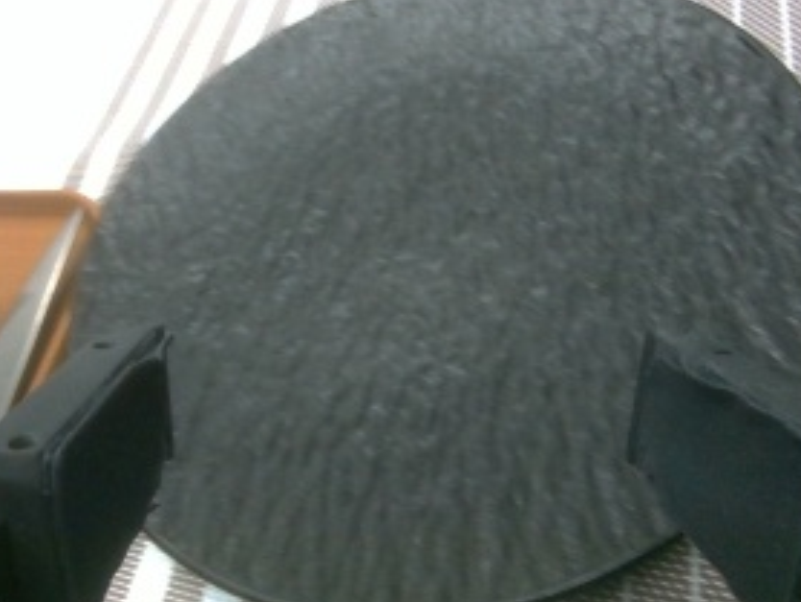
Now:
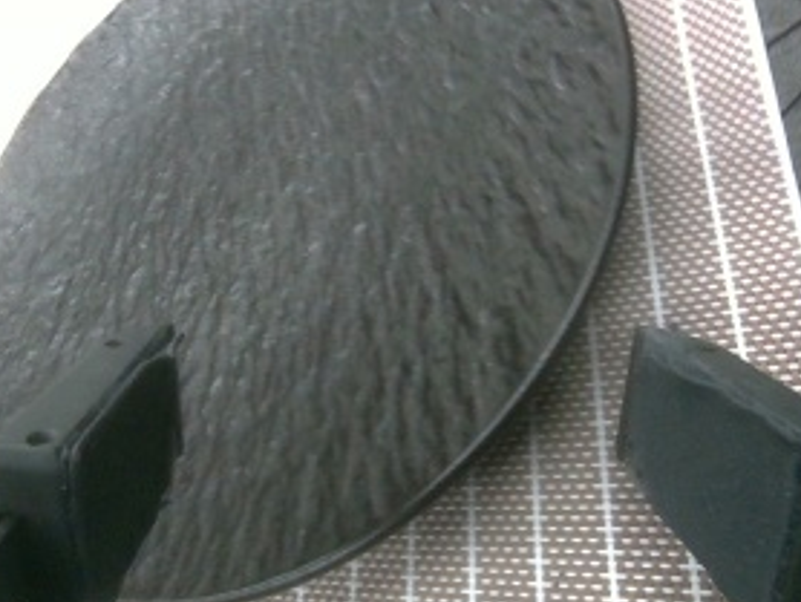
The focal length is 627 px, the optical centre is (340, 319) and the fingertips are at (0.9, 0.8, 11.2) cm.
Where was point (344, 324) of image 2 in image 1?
[519, 379]
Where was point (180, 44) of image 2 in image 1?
[356, 73]
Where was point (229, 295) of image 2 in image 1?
[391, 324]
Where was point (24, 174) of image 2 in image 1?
[175, 156]
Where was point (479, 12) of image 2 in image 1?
[683, 124]
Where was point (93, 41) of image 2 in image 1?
[268, 47]
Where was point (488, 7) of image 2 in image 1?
[693, 121]
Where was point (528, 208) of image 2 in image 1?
[731, 317]
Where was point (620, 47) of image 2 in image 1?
out of view
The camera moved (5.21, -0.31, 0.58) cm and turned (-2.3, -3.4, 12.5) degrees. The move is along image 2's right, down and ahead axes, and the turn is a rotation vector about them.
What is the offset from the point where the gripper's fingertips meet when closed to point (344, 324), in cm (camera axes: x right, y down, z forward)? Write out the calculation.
Same point in image 1: (519, 379)
Lens distortion: small
Corrected for the turn = (519, 379) rotated by (2.3, 3.4, -12.5) degrees = (566, 310)
Disparity in x = 566 - 344 = 222 px
Pixels from centre = 566 - 340 = 226 px
Depth = (focal length * move right - pixels from centre * move ahead) / disparity = (627 * 5.21 - 226 * 0.58) / 222 = (3266.67 - 131.08) / 222 = 3135.59 / 222 = 14.1 cm
Right of the camera = (x - centre x) * depth / focal length = (344 - 340) * 14.1 / 627 = 0.1 cm
Down from the camera = (y - centre y) * depth / focal length = (324 - 319) * 14.1 / 627 = 0.1 cm
Offset = (right, down, depth) - fingertips = (0.1, 0.1, 14.1) - (0.9, 0.8, 11.2) = (-0.8, -0.7, 2.9) cm
Between the fingers? no
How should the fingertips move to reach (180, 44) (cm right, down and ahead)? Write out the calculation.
Same point in image 1: (356, 73)
Lens distortion: small
Corrected for the turn = (356, 73) rotated by (2.3, 3.4, -12.5) degrees = (336, 42)
Disparity in x = 336 - 180 = 156 px
Pixels from centre = 336 - 340 = -4 px
Depth = (focal length * move right - pixels from centre * move ahead) / disparity = (627 * 5.21 - (-4) * 0.58) / 156 = (3266.67 - (-2.32)) / 156 = 3268.99 / 156 = 21.0 cm
Right of the camera = (x - centre x) * depth / focal length = (180 - 340) * 21.0 / 627 = -5.4 cm
Down from the camera = (y - centre y) * depth / focal length = (44 - 319) * 21.0 / 627 = -9.2 cm
Offset = (right, down, depth) - fingertips = (-5.4, -9.2, 21.0) - (0.9, 0.8, 11.2) = (-6.3, -10.0, 9.8) cm
Between the fingers? no
